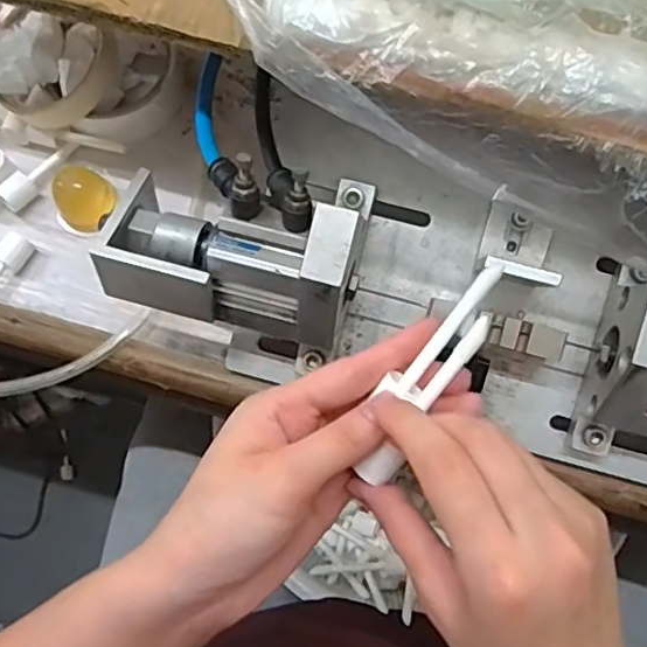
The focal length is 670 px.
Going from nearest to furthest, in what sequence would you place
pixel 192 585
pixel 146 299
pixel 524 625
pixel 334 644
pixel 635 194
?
1. pixel 524 625
2. pixel 192 585
3. pixel 635 194
4. pixel 146 299
5. pixel 334 644

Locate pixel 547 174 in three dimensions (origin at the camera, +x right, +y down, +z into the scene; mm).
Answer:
(93, -62, 275)

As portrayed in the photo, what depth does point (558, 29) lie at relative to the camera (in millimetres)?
265

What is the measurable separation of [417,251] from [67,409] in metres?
0.900

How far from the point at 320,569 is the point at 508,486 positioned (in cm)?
35.6

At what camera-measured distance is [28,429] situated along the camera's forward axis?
1111 millimetres

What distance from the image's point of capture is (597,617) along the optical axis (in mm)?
220

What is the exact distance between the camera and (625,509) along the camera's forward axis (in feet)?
1.215

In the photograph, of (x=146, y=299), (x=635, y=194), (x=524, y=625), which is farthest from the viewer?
(x=146, y=299)

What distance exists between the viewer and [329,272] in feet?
1.018

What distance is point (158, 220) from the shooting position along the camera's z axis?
1.144 ft

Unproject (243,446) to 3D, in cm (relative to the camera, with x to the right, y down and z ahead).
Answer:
(-3.1, 4.8, 25.7)

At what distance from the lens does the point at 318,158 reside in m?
0.381

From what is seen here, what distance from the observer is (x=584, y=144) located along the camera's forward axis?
26.1cm

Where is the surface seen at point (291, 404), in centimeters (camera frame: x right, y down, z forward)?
(-1.3, 3.3, 26.8)

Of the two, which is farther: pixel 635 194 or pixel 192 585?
pixel 635 194

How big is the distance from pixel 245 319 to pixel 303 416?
0.318 feet

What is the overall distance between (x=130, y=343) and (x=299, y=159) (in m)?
0.148

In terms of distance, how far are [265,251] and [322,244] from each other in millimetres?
30

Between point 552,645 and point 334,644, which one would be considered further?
point 334,644

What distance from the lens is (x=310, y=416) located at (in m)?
0.270

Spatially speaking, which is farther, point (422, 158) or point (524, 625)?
point (422, 158)

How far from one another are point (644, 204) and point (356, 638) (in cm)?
32.0
